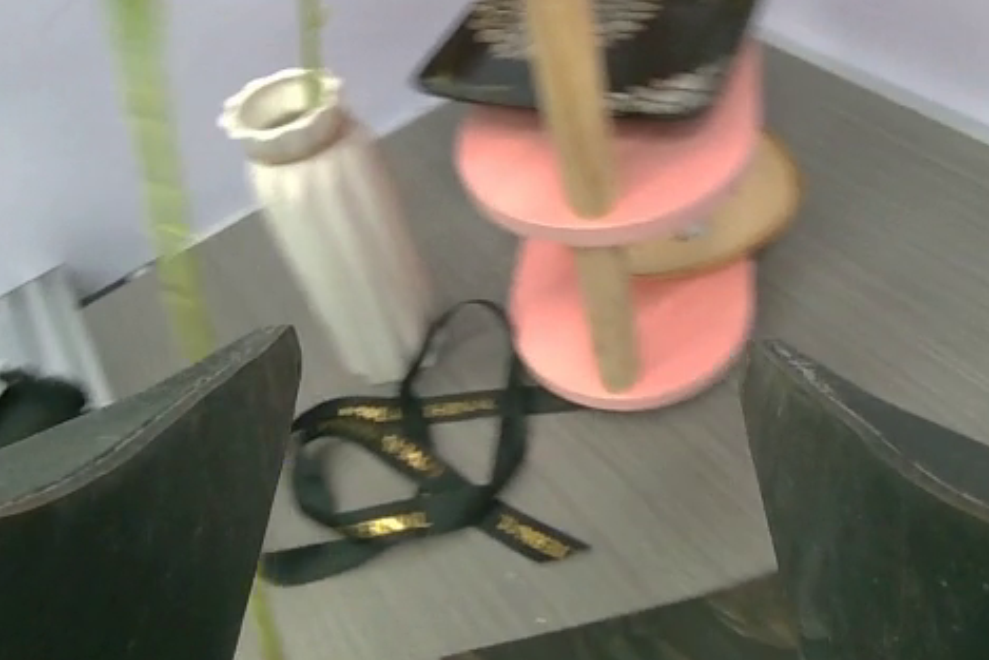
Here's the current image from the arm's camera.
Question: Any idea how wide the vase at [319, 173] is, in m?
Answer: Looks like 0.083 meters.

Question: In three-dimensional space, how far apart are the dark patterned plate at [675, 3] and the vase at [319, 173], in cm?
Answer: roughly 25.6 centimeters

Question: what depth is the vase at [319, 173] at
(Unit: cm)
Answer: Somewhere near 49.6 centimeters.

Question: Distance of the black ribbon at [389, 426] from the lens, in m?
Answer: About 0.596 meters from the camera.

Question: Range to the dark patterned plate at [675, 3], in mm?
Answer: Estimated at 544 millimeters.

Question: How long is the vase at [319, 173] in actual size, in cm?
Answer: 23.1 centimeters, roughly.

